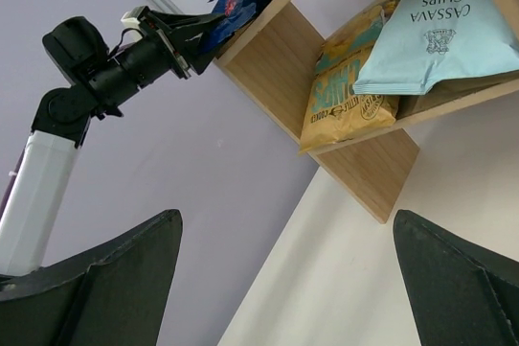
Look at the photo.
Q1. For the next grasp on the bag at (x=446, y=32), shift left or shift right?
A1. right

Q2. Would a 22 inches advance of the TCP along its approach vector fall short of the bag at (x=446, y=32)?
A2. nope

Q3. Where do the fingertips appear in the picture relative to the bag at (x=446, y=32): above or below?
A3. below

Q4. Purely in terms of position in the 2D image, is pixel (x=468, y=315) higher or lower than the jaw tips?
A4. lower

